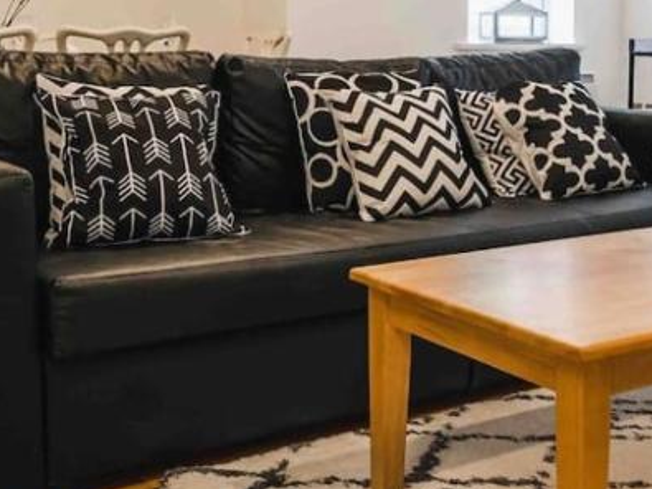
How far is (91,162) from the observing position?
2369 mm

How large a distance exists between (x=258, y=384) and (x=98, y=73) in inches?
36.4

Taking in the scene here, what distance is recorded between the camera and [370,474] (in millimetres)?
2118

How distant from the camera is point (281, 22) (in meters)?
4.97

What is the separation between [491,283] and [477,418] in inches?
29.9

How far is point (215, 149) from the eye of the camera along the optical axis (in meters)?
2.72

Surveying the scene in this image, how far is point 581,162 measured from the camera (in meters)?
2.98

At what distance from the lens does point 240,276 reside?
2.20 meters

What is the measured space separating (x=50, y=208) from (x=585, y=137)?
5.02 ft

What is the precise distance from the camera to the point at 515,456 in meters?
2.27

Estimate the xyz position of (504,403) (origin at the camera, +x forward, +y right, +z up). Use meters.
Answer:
(2.60, 0.44, -0.39)

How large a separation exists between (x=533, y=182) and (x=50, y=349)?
4.92ft

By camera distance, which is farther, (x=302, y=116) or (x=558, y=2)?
(x=558, y=2)

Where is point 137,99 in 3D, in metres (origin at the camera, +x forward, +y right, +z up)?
(2.51, -0.45, 0.35)

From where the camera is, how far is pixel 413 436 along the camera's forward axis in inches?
94.3

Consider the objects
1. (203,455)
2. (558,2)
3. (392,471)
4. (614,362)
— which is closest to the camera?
(614,362)

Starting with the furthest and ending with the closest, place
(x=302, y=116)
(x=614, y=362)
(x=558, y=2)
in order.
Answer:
(x=558, y=2) > (x=302, y=116) > (x=614, y=362)

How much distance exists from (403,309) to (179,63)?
1217 millimetres

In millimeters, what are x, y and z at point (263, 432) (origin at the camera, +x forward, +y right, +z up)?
(2309, -130, -397)

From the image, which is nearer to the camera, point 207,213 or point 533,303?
point 533,303

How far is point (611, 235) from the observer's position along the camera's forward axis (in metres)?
2.29

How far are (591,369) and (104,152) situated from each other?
1.32 meters

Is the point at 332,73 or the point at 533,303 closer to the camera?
the point at 533,303
